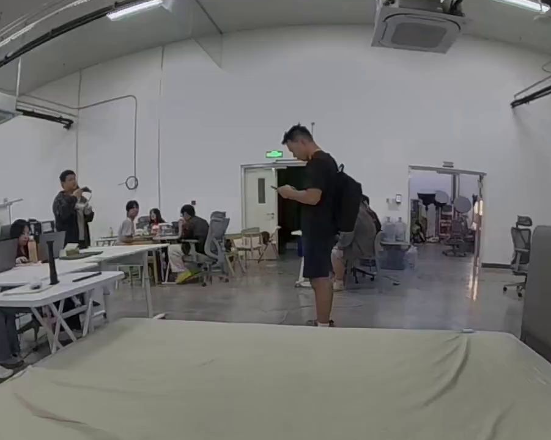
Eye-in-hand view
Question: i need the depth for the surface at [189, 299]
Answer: 4.18 m.

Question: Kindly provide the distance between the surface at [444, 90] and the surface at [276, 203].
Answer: 4.37 m.

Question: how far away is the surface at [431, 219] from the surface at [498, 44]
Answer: 4.53 m.

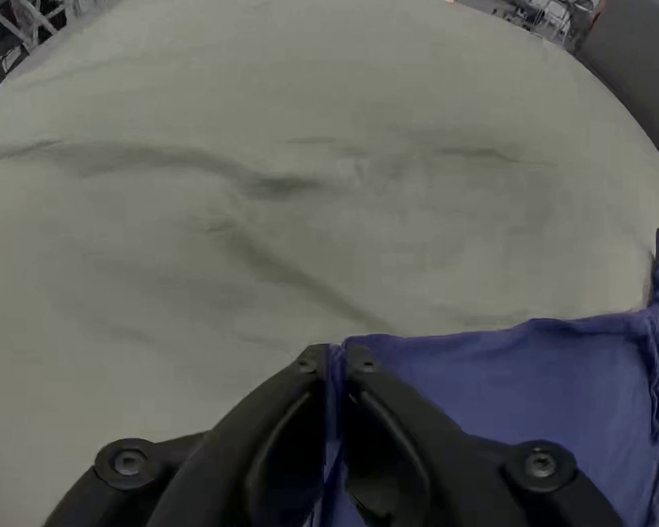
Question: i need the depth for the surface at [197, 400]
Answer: 0.15 m.

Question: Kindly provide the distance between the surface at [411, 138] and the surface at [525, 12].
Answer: 5.30 m.

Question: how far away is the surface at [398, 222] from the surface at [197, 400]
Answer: 0.19 m.

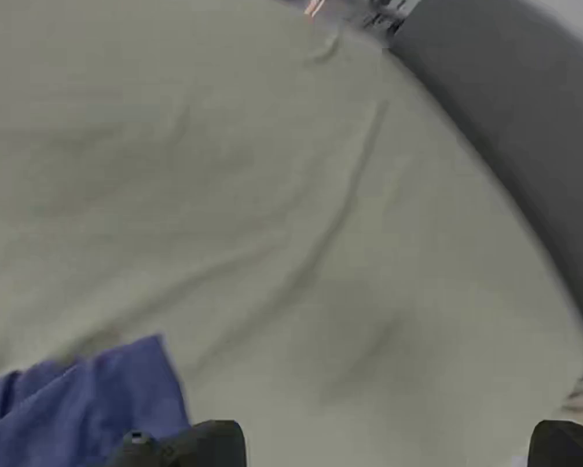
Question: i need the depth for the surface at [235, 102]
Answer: 0.47 m.

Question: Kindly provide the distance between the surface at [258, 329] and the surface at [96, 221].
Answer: 0.17 m.

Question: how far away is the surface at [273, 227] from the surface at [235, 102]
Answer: 0.23 m.

